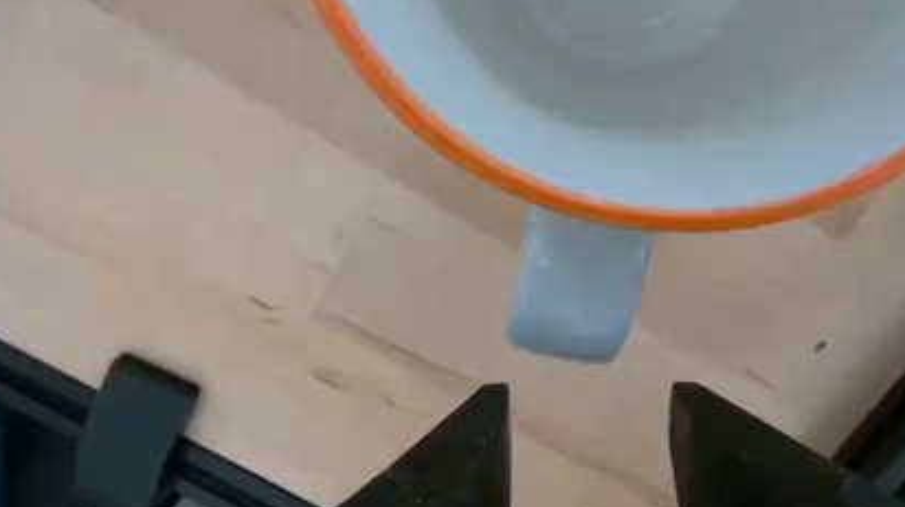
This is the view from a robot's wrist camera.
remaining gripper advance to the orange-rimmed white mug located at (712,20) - 3.2 inches
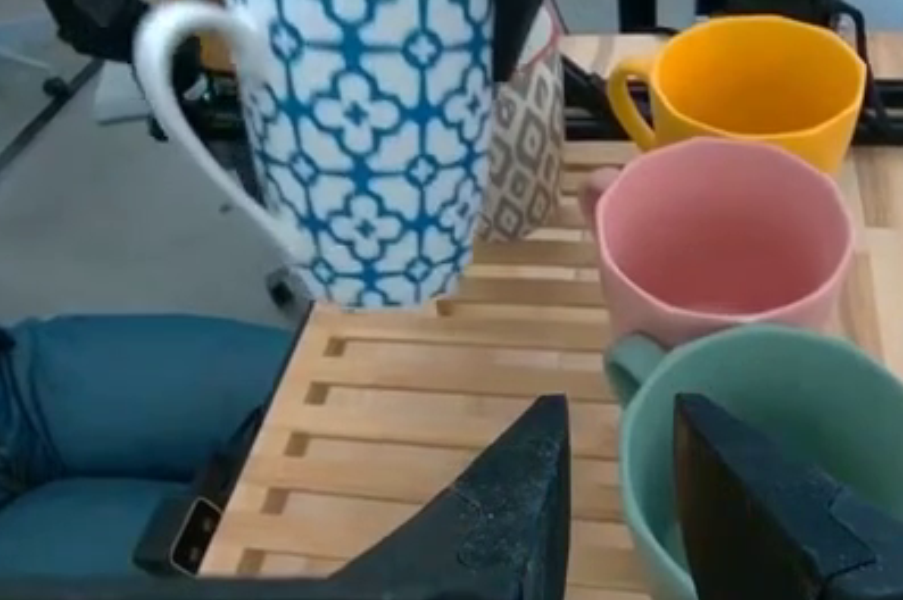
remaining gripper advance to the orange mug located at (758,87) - 10.2 inches
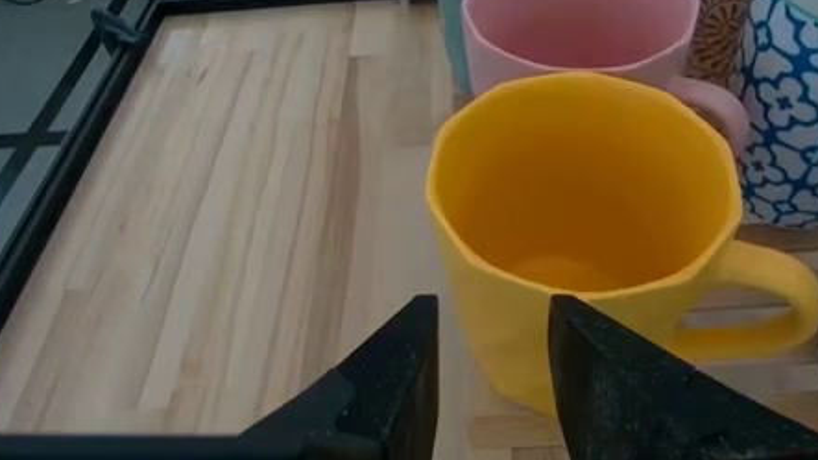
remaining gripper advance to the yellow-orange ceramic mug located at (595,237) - 4.9 inches
